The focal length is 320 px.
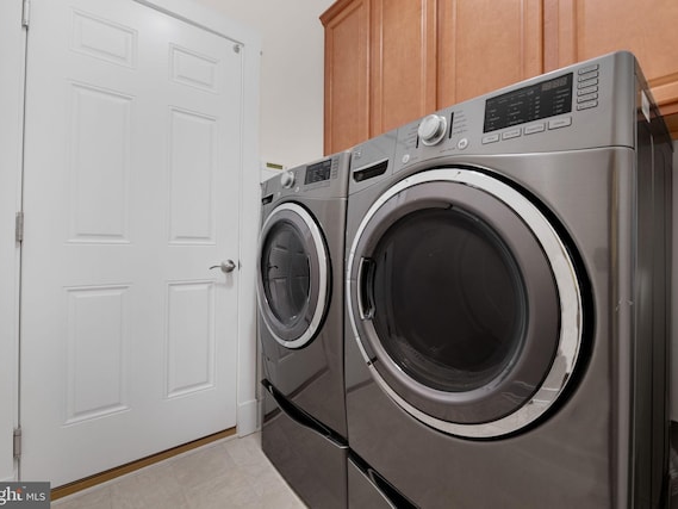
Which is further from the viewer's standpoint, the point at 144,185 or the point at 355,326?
the point at 144,185

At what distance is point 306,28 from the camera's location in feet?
6.44

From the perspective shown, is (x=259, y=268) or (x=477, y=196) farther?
(x=259, y=268)

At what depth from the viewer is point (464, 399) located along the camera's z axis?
2.23ft

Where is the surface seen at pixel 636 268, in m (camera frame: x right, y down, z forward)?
(0.54, 0.03, 0.57)

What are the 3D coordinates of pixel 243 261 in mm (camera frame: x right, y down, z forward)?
(-501, 38, 1734)

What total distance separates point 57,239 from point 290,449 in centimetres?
124

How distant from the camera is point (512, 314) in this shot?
650 mm

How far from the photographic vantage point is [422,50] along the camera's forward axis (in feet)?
4.54

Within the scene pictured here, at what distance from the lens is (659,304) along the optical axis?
87 centimetres

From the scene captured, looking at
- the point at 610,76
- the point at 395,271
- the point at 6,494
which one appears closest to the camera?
the point at 610,76

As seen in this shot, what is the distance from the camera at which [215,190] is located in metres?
1.65

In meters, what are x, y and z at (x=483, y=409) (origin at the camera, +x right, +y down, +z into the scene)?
(0.29, 0.31, 0.65)

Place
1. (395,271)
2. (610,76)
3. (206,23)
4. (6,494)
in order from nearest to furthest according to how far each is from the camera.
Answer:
1. (610,76)
2. (395,271)
3. (6,494)
4. (206,23)

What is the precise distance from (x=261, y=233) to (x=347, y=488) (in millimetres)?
1042

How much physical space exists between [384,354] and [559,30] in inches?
44.6

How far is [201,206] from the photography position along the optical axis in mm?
1612

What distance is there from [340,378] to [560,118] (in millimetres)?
885

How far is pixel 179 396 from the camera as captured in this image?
5.14ft

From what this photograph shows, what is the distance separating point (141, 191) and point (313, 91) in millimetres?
1139

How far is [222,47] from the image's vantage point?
5.46ft

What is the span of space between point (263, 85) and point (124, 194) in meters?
0.94

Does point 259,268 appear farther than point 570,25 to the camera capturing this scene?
Yes
